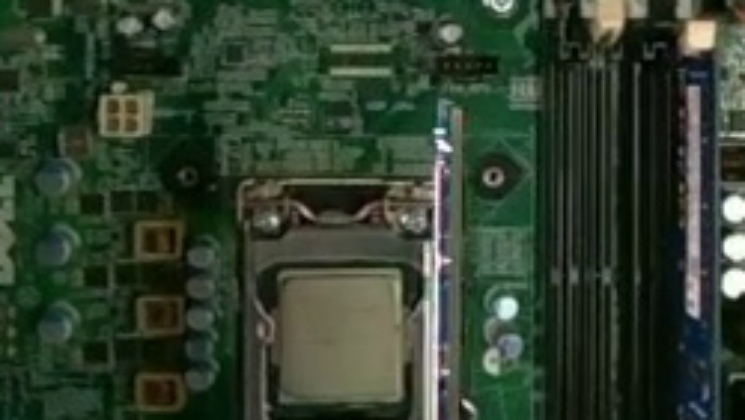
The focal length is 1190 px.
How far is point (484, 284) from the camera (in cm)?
29.2
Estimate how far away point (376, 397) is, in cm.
28.5
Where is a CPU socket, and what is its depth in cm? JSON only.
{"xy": [341, 367], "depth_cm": 28.4}
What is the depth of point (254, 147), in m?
0.291
